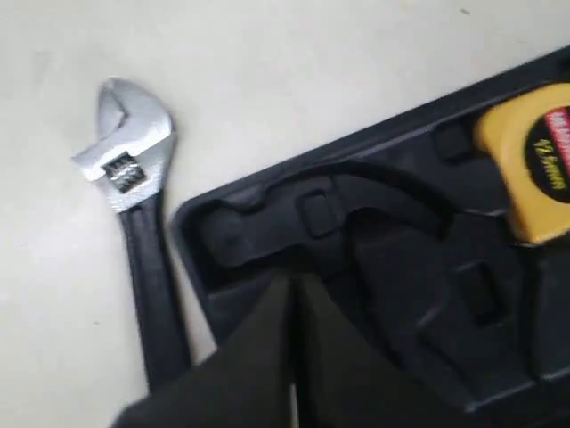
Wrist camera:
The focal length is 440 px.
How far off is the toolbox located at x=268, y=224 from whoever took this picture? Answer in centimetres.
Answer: Depth: 20 cm.
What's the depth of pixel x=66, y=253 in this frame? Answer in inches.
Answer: It's roughly 9 in from the lens.
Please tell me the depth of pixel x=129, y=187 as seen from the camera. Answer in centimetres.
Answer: Maybe 21 cm.
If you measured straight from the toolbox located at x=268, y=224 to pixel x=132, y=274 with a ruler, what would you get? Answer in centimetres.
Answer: I get 7 cm.
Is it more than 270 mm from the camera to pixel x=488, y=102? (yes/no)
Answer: no
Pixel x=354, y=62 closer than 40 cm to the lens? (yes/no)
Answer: yes
